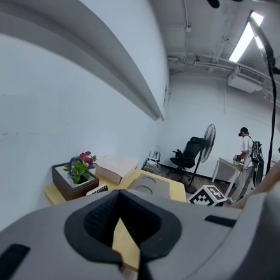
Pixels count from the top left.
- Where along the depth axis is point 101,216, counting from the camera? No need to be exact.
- 0.07 meters.
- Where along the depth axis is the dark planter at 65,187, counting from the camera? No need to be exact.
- 0.26 meters.
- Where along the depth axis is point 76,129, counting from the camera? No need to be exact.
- 0.42 meters.
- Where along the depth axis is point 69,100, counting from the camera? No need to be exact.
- 0.35 meters.
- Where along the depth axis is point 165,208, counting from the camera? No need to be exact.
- 0.07 meters.
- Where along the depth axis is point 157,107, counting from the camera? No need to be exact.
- 1.67 meters.
